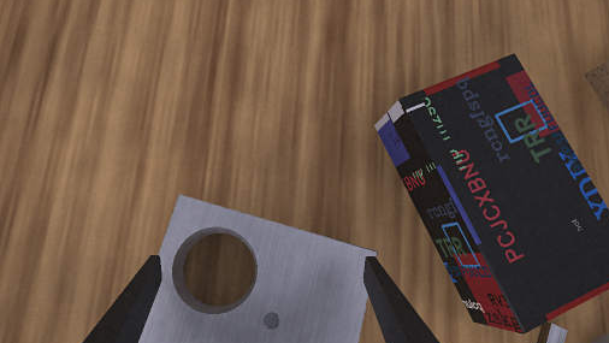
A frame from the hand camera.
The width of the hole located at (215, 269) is 3 cm.
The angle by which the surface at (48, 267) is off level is 0°.
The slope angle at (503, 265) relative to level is 0°.
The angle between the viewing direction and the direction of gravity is 16°.
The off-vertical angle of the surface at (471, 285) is 0°.
